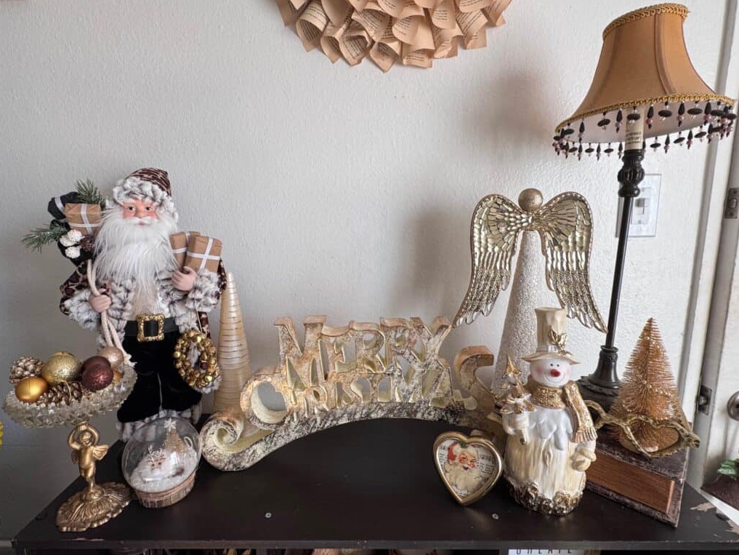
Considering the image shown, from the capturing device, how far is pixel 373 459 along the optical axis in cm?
70

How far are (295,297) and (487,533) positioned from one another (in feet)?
1.96

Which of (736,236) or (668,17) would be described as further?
(736,236)

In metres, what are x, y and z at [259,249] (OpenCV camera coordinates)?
(-0.27, -0.07, 0.86)

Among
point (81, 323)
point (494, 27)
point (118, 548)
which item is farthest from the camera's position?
point (494, 27)

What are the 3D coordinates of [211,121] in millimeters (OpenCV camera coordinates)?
(-361, -357, 818)

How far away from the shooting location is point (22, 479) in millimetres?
942

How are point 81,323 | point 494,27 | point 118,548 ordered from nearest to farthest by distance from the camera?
point 118,548 → point 81,323 → point 494,27

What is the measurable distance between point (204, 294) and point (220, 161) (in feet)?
1.12

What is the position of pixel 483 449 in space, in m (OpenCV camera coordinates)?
(0.19, 0.28, 0.59)

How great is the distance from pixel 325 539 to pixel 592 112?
2.61ft

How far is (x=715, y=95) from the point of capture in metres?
0.56

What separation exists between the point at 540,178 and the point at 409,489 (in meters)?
0.72

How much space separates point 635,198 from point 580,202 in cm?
29

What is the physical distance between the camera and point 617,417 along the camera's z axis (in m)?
0.59

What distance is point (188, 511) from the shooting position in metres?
0.57

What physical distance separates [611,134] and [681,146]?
195mm

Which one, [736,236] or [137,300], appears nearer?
[137,300]

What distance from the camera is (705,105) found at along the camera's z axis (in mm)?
647

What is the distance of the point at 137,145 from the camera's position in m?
0.82

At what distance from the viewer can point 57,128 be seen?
82 cm

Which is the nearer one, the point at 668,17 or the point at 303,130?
the point at 668,17

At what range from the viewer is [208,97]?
2.66 ft
